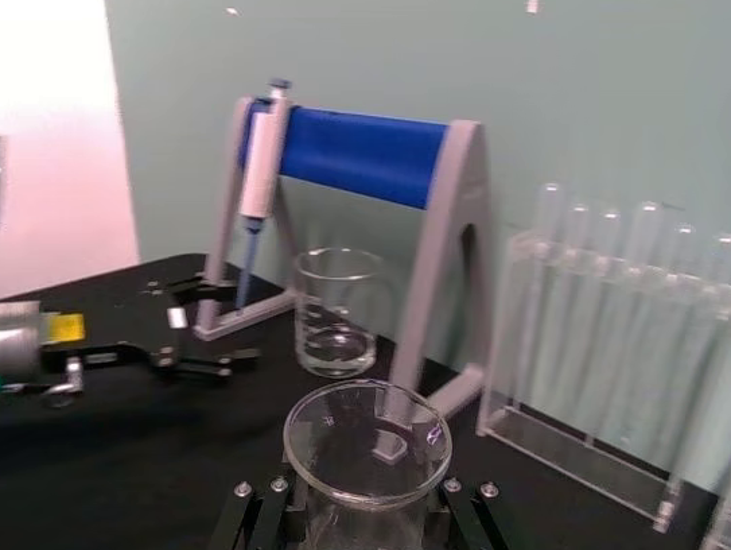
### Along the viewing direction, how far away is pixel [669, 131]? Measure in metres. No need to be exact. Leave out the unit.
0.39

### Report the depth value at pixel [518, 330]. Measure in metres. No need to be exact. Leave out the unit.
0.47

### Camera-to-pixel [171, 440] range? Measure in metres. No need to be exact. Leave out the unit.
0.46

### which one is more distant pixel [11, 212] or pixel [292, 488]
pixel [11, 212]

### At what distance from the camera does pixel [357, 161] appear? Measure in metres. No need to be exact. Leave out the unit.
0.48

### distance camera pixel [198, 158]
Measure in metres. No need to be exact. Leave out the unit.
0.85

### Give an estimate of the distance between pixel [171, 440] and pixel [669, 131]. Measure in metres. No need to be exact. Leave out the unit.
0.47

